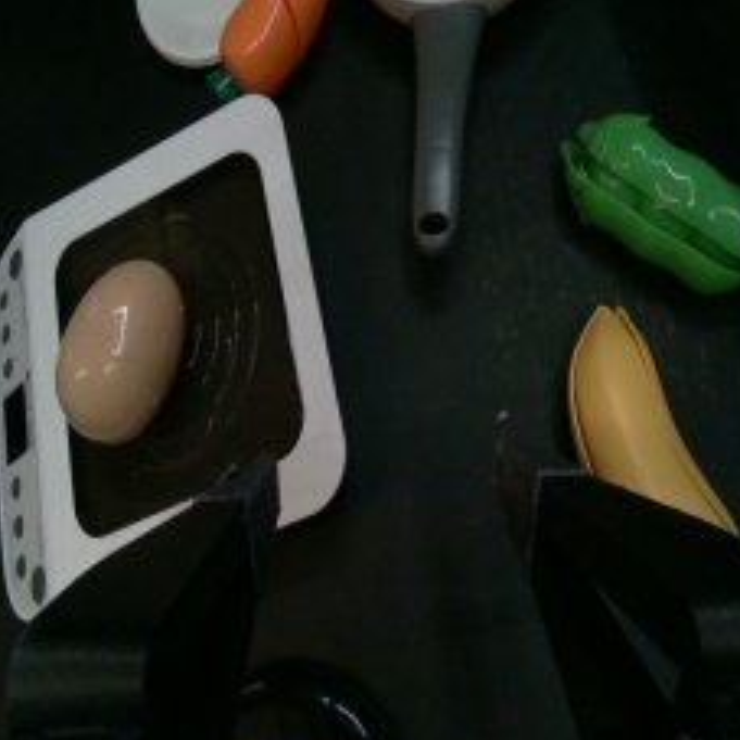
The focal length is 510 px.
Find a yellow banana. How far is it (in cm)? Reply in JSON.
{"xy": [640, 418], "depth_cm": 17.6}
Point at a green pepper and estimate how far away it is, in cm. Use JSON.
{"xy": [679, 197], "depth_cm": 18.8}
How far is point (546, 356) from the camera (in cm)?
21.6
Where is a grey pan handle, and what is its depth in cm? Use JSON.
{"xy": [441, 141], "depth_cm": 21.4}
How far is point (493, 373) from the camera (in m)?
0.22
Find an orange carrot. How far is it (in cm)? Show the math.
Location: (275, 27)
Edges: (220, 44), (311, 44)
Size in the image = 311 - 220 = 91 px
Real size ≈ 4.4 cm
Distance = focal length · real size / size in the image = 510 · 4.4 / 91 = 24.7 cm
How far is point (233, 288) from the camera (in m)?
0.22
